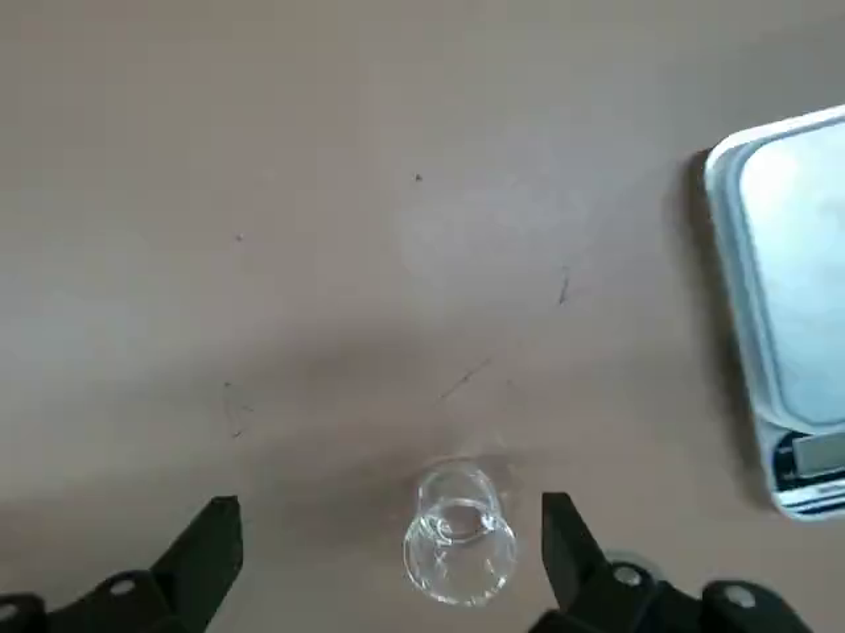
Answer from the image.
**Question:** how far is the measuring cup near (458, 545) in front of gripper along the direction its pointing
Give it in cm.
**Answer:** 12.2

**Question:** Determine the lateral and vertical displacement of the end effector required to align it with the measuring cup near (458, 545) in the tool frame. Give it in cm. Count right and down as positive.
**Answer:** 2.8, 8.8

